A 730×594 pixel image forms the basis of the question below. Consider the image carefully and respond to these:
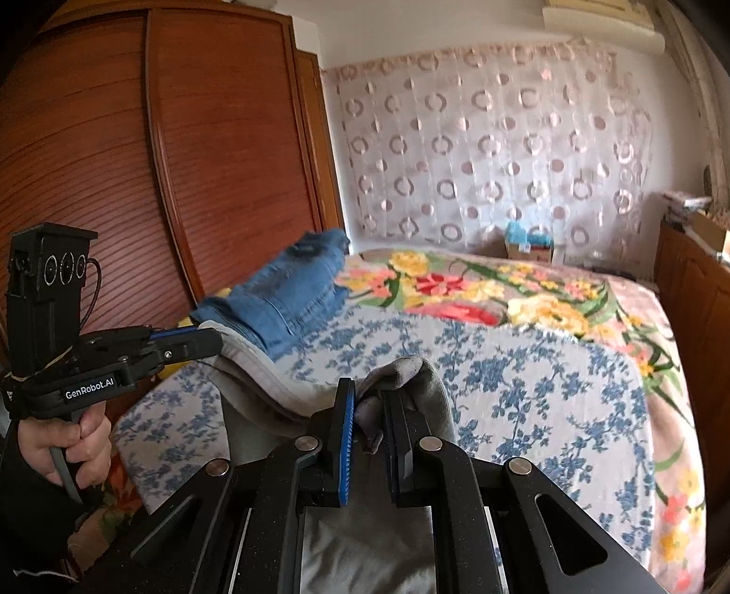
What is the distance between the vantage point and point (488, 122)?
163.9 cm

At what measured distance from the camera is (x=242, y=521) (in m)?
0.058

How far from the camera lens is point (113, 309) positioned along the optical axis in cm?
59.3

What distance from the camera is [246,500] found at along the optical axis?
2.43 inches

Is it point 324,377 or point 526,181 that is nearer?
point 324,377

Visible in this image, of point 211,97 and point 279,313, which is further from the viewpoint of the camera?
point 211,97

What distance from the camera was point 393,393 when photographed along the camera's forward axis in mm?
111

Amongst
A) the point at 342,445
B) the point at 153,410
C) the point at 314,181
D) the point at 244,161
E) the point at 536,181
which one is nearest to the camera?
the point at 342,445

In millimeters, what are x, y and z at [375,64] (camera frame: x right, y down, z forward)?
(68, -1715, 1755)

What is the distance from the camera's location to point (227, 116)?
856 mm

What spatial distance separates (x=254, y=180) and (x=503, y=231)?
5.332 feet

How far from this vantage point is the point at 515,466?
0.066 metres

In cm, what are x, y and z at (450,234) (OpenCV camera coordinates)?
(61.5, -46.0, 211.1)

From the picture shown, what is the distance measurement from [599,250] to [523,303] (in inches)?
49.44

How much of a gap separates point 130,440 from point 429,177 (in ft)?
7.046

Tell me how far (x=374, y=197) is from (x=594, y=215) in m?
1.608

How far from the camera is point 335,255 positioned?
515 mm

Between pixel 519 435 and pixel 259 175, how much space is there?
1.144m

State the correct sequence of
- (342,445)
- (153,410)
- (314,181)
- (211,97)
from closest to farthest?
1. (342,445)
2. (153,410)
3. (211,97)
4. (314,181)

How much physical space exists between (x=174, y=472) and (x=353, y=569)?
21.9cm

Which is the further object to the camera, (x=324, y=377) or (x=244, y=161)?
(x=244, y=161)

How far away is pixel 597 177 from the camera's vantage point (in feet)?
4.627

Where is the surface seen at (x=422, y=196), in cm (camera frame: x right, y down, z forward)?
(40.8, -73.1, 209.7)
